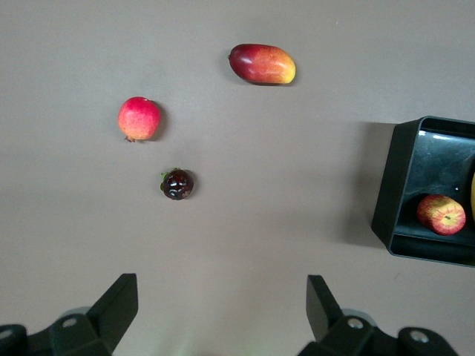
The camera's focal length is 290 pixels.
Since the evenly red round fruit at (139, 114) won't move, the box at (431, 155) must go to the left in the image to meet it.
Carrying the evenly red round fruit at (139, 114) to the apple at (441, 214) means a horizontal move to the right in the frame.
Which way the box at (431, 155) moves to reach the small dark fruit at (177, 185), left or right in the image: left.
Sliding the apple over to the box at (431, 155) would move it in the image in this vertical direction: up.
